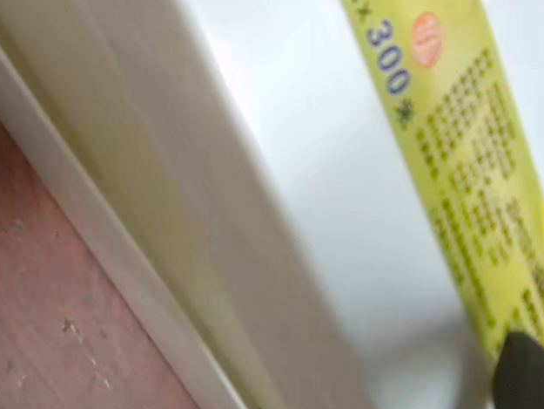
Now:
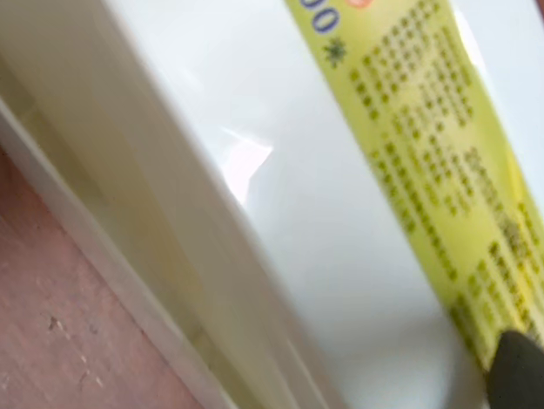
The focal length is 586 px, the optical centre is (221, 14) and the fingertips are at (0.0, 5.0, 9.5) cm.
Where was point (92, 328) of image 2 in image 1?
[103, 332]
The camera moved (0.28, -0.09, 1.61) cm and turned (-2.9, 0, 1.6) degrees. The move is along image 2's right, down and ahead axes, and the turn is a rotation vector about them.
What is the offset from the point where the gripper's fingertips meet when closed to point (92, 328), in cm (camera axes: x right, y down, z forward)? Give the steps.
Same point in image 1: (103, 332)
Lens distortion: small
Corrected for the turn = (103, 332) rotated by (2.9, 0, -1.6) degrees = (114, 298)
Parallax in y = 298 − 328 = -30 px
Pixels from centre = 298 − 14 = 284 px
Depth = (focal length × move down − pixels from centre × move ahead) / parallax = (586 × (-0.09) − 284 × 1.61) / (-30) = (-52.74 − 457.24) / (-30) = -509.98 / (-30) = 17.0 cm
Right of the camera ≈ -3.7 cm
Down from the camera ≈ 8.5 cm
Offset = (right, down, depth) − fingertips = (-3.7, 8.5, 17.0) − (0.0, 5.0, 9.5) = (-3.7, 3.5, 7.5) cm
Between the fingers? no
